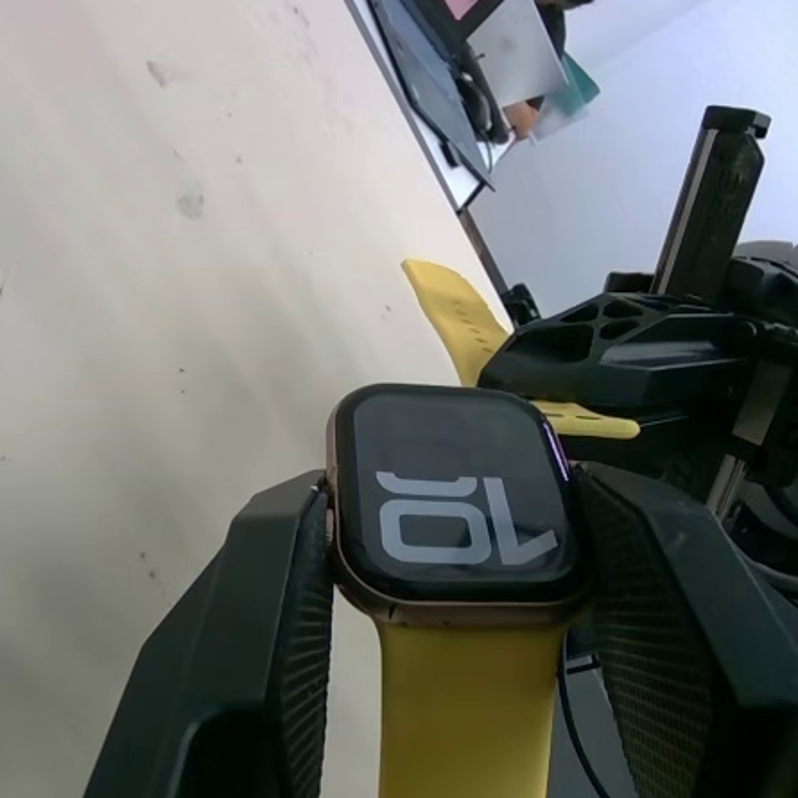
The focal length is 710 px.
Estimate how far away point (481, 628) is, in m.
0.087
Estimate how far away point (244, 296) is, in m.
0.242
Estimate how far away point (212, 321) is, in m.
0.221
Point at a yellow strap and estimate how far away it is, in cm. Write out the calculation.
Pixel: (468, 694)
Opposite edges: (380, 737), (549, 740)
Span in pixels = √((549 − 380)² + (740 − 737)²) = 169 px
True span ≈ 2.2 cm
Depth = focal length × true span / span in pixels = 710 × 2.2 / 169 = 9.2 cm
